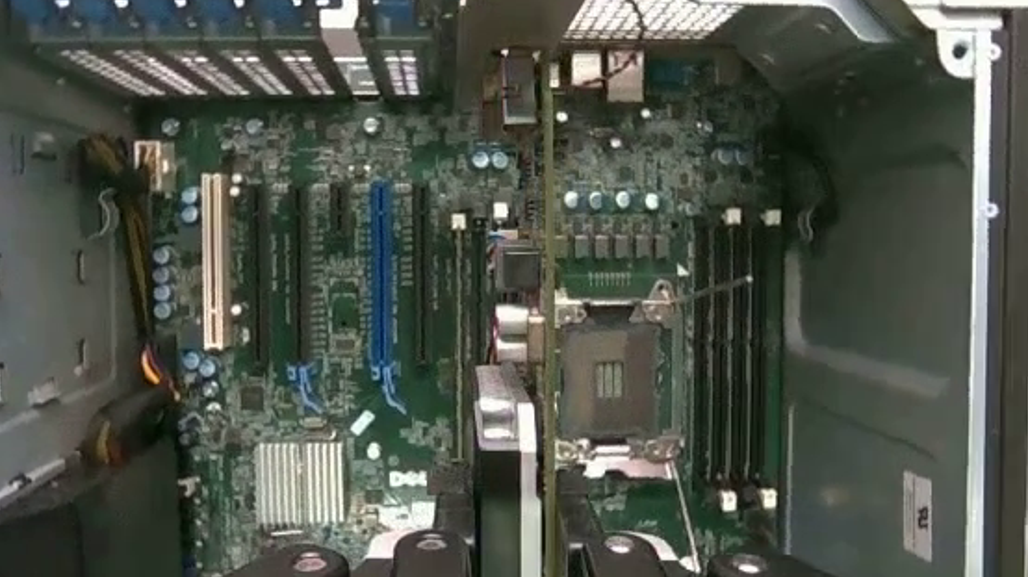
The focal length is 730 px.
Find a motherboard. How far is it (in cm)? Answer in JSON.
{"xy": [349, 249], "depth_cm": 36.9}
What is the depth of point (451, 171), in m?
0.371
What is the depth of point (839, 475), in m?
0.330
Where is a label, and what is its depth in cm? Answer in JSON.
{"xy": [919, 488], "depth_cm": 27.4}
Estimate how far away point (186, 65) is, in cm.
29.4
